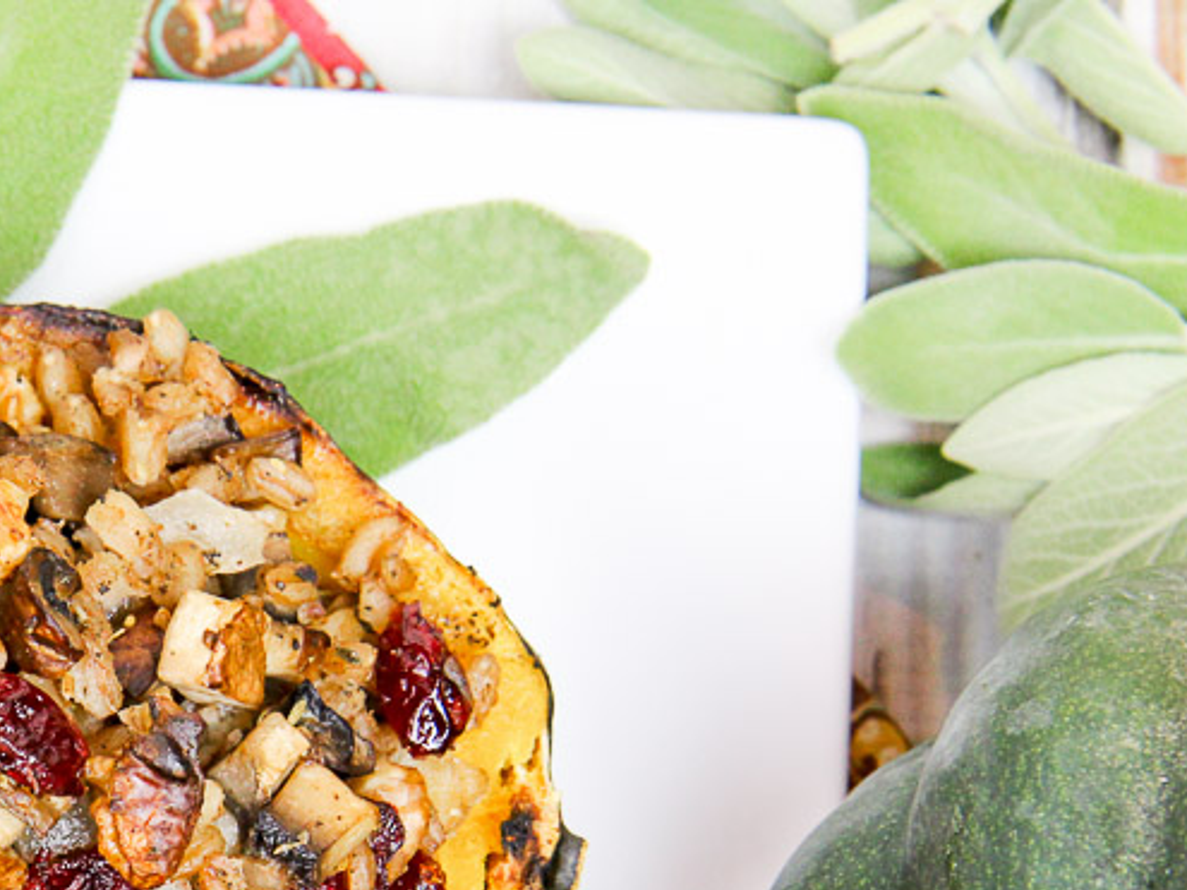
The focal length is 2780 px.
<question>From this vantage point, how far off is the velvety green sage leaf at (411, 317)? Measure in centimeters. Digits only.</question>
<answer>32.6</answer>
<question>The velvety green sage leaf at (411, 317) less wide than 1.3 cm?</question>
<answer>no</answer>
